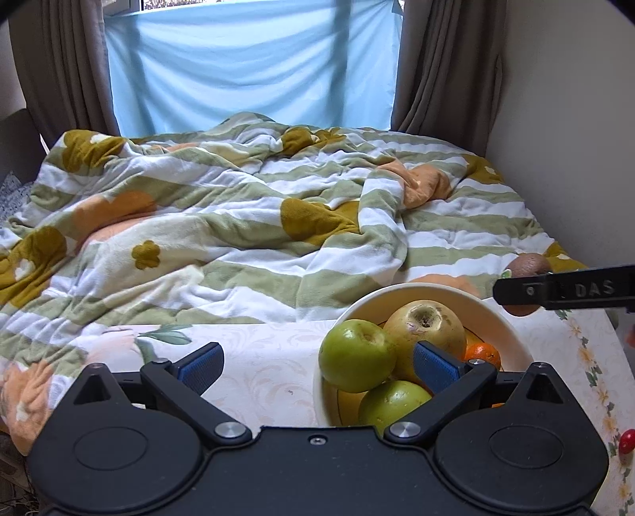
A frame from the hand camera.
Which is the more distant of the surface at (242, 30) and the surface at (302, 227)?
the surface at (242, 30)
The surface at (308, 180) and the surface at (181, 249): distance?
about 38.4 cm
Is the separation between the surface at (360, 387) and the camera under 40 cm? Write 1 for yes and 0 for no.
1
